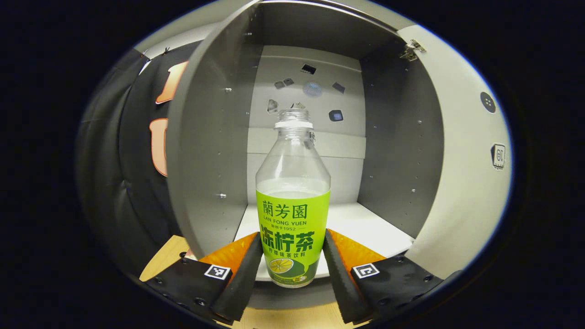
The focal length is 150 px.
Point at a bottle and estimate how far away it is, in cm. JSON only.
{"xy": [293, 178], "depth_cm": 9.8}
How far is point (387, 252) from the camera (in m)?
0.178
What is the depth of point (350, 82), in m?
0.395
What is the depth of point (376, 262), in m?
0.062
